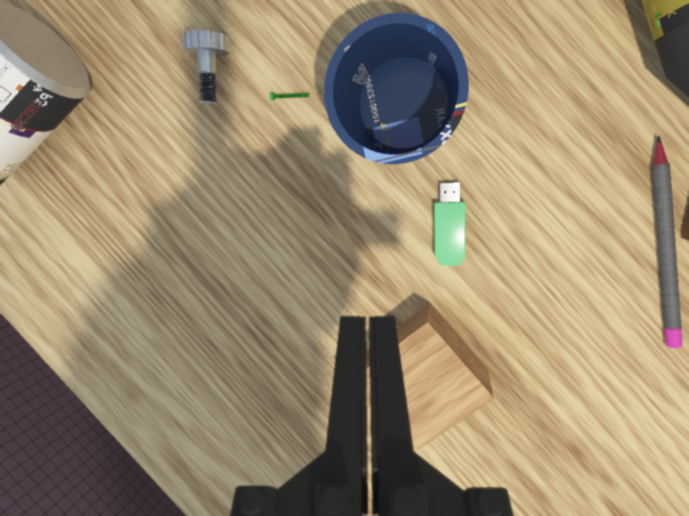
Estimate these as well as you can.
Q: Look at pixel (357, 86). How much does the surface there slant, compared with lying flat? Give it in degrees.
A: 84 deg.
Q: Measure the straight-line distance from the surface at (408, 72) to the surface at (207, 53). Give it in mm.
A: 127 millimeters.
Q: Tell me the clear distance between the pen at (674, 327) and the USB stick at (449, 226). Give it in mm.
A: 107 millimeters.
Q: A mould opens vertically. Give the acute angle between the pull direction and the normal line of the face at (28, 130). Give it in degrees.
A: 78 deg.
